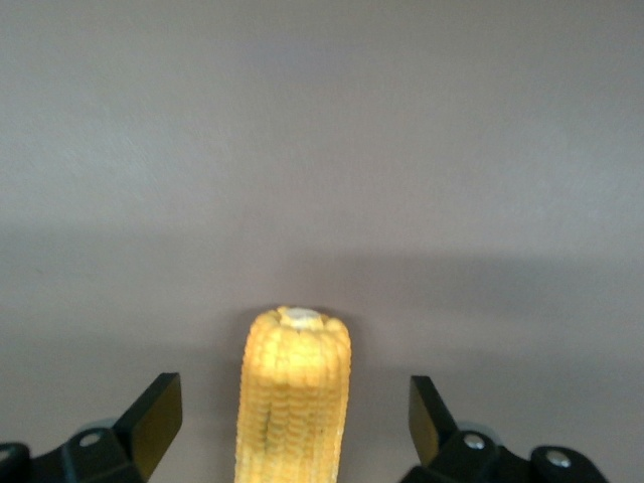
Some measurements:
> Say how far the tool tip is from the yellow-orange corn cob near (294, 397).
6 millimetres
